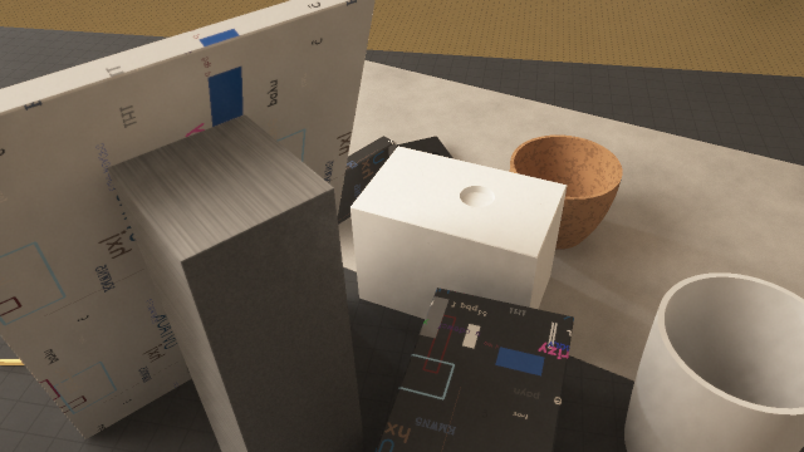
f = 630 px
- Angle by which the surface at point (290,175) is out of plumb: 90 degrees
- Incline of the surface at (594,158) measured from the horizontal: 86 degrees
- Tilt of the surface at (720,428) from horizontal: 89 degrees
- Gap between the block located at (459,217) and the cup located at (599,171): 1.1 cm
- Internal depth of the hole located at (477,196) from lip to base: 0.5 cm
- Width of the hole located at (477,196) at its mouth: 1.8 cm
